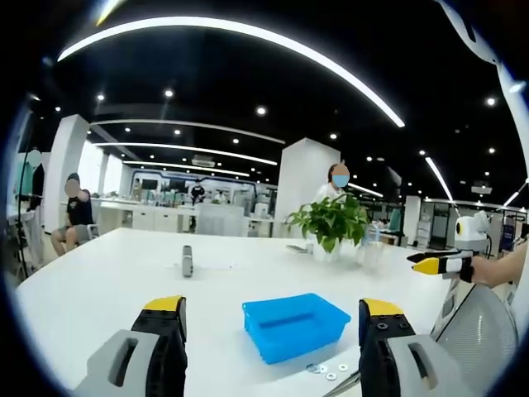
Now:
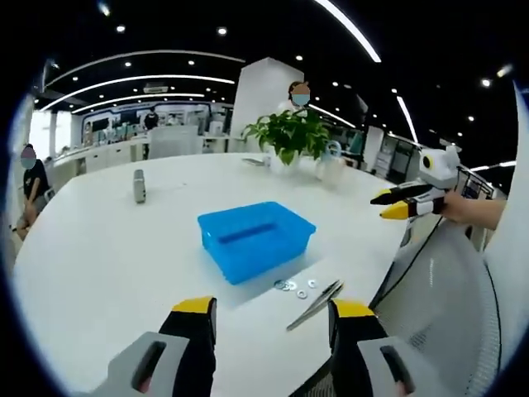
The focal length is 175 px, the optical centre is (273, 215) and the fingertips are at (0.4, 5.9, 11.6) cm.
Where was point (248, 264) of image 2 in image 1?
[284, 347]
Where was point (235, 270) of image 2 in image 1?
[272, 352]
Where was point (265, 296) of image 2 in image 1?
[297, 376]
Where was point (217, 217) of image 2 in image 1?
[261, 305]
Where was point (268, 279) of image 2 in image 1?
[301, 362]
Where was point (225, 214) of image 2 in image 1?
[268, 303]
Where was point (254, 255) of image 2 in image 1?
[291, 342]
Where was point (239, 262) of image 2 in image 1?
[277, 347]
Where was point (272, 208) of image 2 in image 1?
[311, 300]
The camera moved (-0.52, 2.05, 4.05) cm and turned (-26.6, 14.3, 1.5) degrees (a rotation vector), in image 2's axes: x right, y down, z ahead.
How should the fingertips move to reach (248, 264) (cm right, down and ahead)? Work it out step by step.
In image 1: (284, 347)
Lens distortion: too large to triangulate
Depth ≈ 22.0 cm
Right of the camera ≈ -3.3 cm
Down from the camera ≈ 6.4 cm
Offset = (right, down, depth) - fingertips = (-3.3, 6.4, 22.0) - (0.4, 5.9, 11.6) = (-3.7, 0.5, 10.4) cm
Between the fingers? no
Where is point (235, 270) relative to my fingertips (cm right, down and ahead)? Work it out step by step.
In image 1: (272, 352)
Lens distortion: too large to triangulate
Depth ≈ 21.0 cm
Right of the camera ≈ -4.8 cm
Down from the camera ≈ 6.9 cm
Offset = (right, down, depth) - fingertips = (-4.8, 6.9, 21.0) - (0.4, 5.9, 11.6) = (-5.2, 1.0, 9.4) cm
Between the fingers? no
